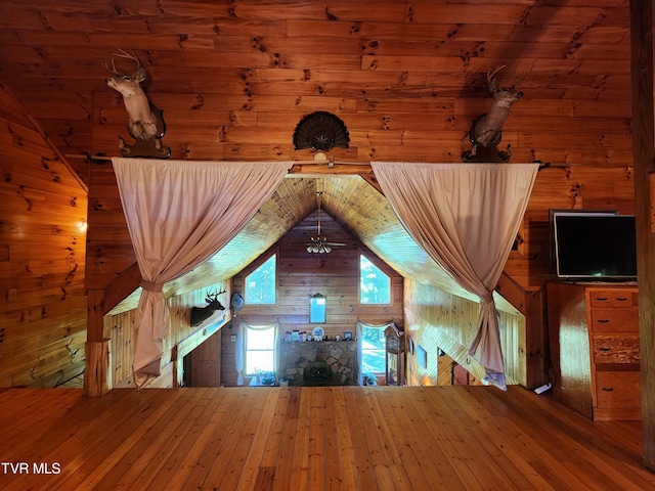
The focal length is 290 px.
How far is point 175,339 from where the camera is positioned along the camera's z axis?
4.02m

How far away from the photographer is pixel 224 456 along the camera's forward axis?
165 centimetres

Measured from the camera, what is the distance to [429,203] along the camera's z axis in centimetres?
226

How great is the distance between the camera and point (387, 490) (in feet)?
4.61

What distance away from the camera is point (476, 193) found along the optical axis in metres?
2.29

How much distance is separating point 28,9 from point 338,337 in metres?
6.85

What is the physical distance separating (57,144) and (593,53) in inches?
166

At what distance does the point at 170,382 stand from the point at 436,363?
13.2 ft

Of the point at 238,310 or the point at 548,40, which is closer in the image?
the point at 548,40

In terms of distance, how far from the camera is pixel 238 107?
7.64 ft

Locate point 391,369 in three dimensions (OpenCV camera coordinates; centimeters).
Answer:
(155, 301, 714)

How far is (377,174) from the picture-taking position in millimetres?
2279

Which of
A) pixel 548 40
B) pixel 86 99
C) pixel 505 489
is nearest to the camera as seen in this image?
pixel 505 489

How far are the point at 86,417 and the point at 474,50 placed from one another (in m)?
3.68

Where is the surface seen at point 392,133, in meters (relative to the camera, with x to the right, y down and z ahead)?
(0.52, -0.90, 2.37)

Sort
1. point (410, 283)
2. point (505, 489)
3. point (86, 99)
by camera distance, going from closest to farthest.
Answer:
1. point (505, 489)
2. point (86, 99)
3. point (410, 283)

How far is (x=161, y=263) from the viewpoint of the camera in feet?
7.23

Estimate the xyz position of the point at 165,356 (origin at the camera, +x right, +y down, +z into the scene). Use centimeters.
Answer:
(-203, 139, 369)

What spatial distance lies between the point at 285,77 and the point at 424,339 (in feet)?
16.2

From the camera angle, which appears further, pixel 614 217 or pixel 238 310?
pixel 238 310

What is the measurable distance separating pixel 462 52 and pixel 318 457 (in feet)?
8.98

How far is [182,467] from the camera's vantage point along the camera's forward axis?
1.56 m

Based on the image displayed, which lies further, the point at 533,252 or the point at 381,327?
the point at 381,327
